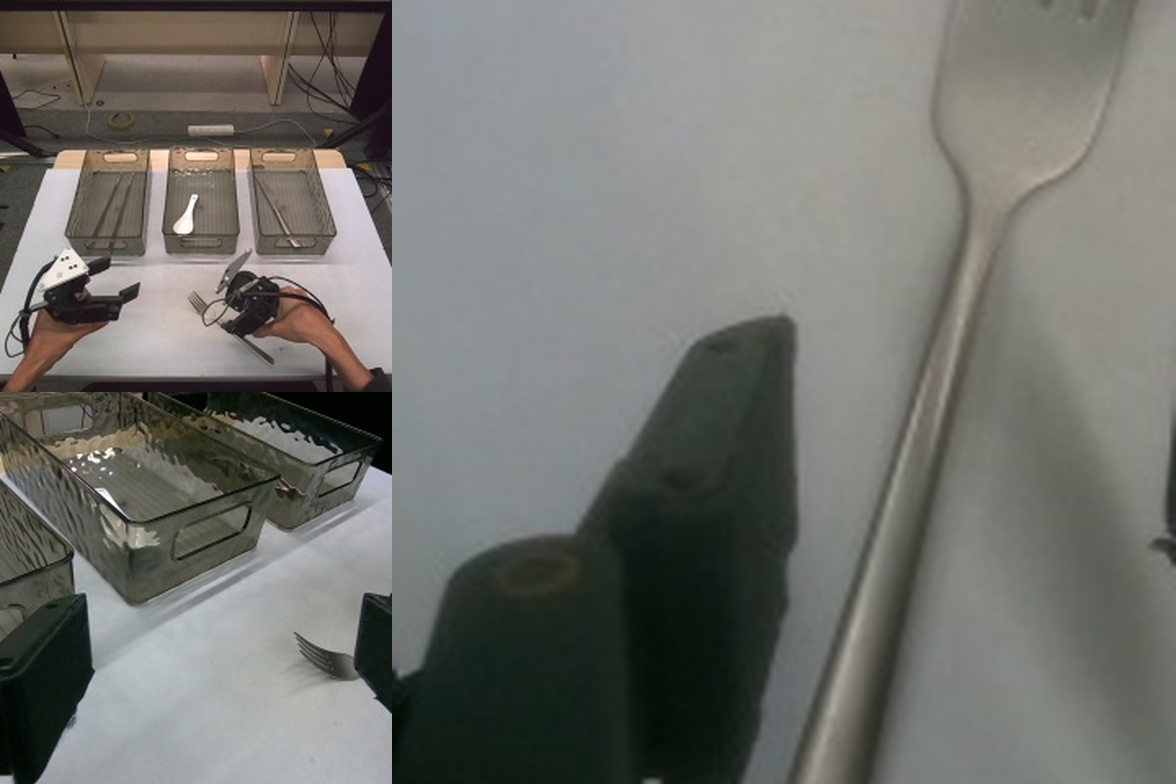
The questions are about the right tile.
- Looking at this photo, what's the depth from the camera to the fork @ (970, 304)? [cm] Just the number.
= 13.9
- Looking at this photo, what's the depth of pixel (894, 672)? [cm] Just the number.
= 14.0
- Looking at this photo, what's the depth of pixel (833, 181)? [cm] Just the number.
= 14.2
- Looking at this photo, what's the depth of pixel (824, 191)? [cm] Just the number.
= 14.3
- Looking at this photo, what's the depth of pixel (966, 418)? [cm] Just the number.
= 13.9
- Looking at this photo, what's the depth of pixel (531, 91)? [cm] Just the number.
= 15.0
